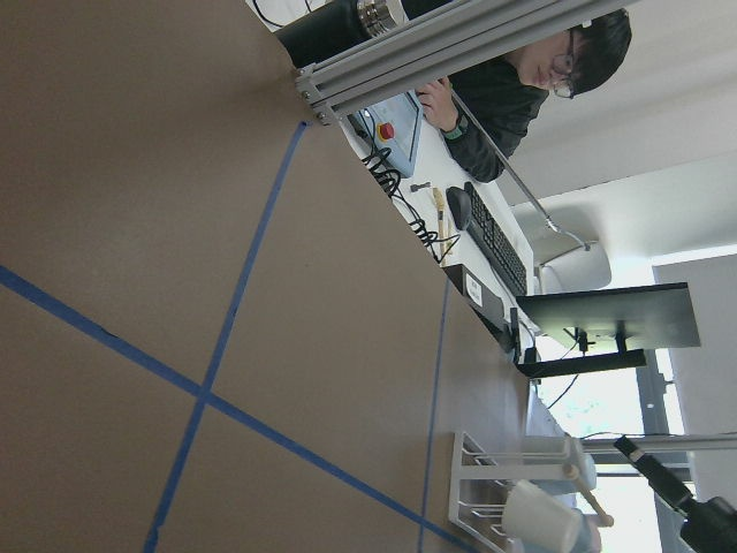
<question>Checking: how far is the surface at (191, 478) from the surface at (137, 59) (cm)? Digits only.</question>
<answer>34.3</answer>
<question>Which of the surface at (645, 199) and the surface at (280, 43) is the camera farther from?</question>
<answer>surface at (645, 199)</answer>
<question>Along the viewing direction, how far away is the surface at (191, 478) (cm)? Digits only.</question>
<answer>41.5</answer>
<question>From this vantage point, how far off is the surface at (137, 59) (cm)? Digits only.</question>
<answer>44.4</answer>
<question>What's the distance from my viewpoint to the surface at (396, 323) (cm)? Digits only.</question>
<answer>73.8</answer>
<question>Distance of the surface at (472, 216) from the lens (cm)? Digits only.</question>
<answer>135.0</answer>
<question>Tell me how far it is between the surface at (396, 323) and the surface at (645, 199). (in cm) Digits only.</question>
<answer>202.3</answer>
